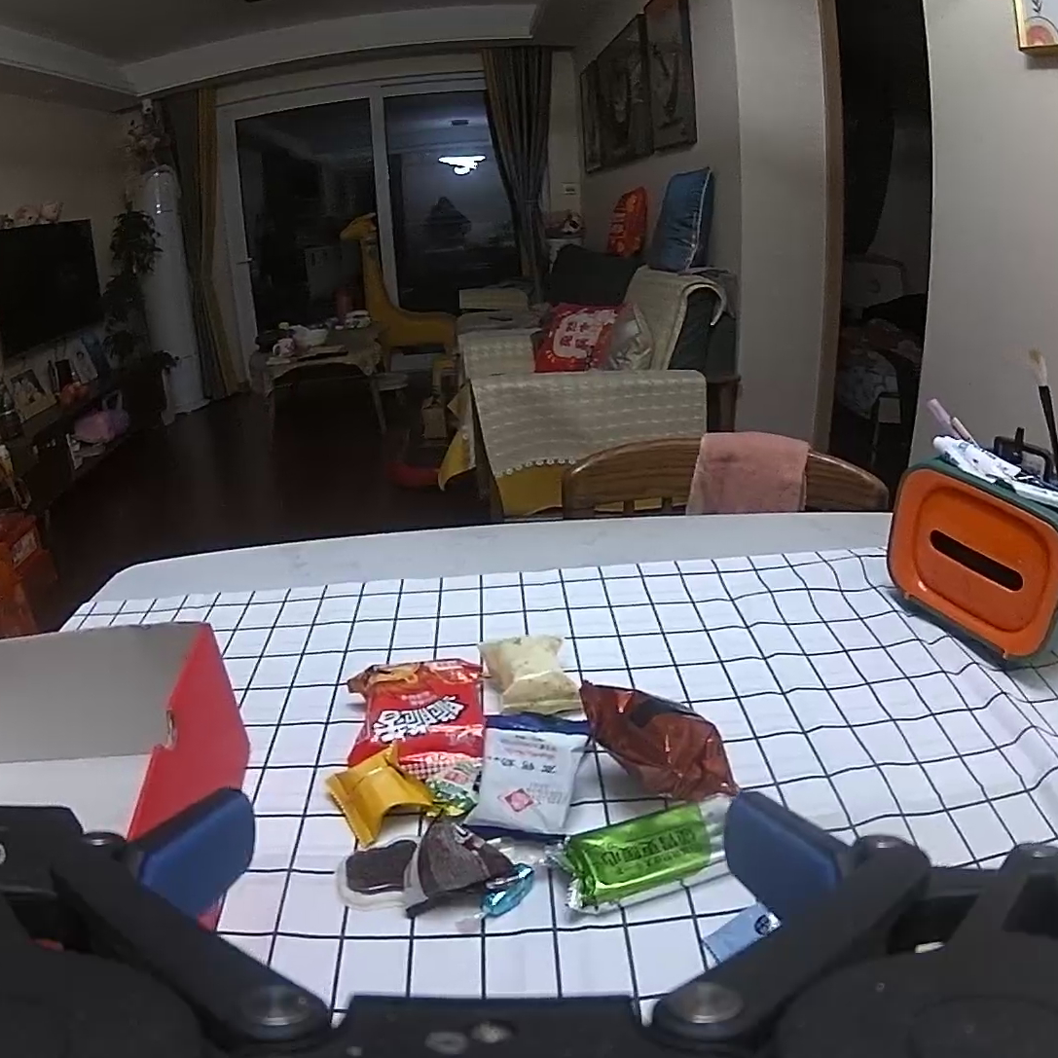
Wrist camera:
Q1. For someone standing opposite the camera and facing it, is the yellow packet @ [371, 787] to their right or left of the dark packet @ [657, 739]?
A1. right

Q2. Trading the positions of the yellow packet @ [371, 787] and the dark packet @ [657, 739], which of them, the dark packet @ [657, 739] or the yellow packet @ [371, 787], moves to the left?
A2. the dark packet

